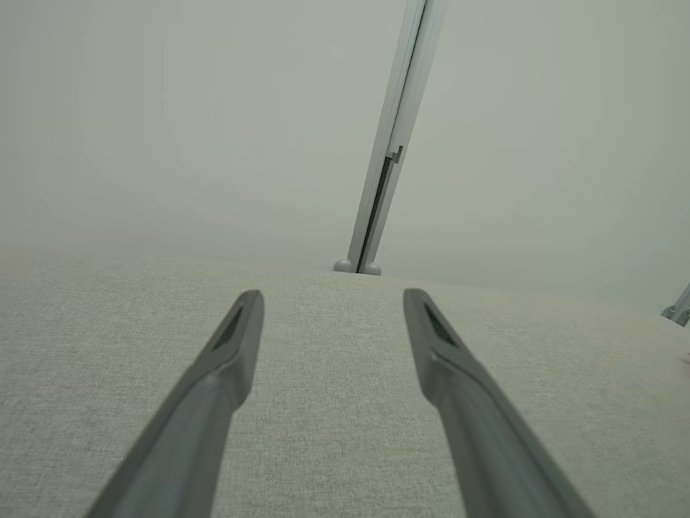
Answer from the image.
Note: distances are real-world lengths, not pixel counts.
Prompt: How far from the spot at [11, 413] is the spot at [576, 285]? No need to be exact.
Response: 111 cm

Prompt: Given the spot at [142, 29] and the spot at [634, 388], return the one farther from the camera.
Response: The spot at [142, 29]

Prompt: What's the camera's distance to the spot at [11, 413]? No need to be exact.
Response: 19 cm

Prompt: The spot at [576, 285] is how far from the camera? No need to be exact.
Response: 94 cm

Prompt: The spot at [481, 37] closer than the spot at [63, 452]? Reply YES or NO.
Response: NO

